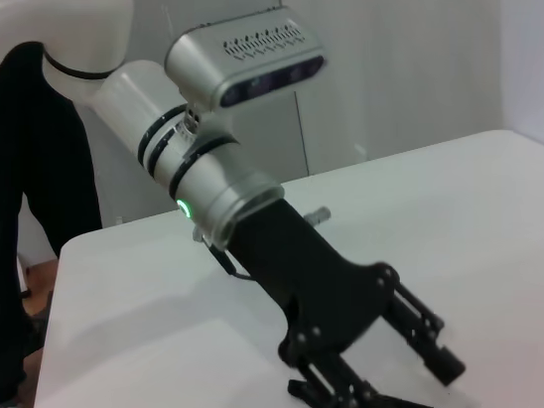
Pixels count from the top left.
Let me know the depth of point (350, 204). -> approx. 26.4 in
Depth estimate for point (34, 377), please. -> approx. 64.5 in
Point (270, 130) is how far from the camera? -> approx. 86.7 in
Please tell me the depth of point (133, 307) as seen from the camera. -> approx. 22.2 in
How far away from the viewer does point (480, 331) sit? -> approx. 17.9 in
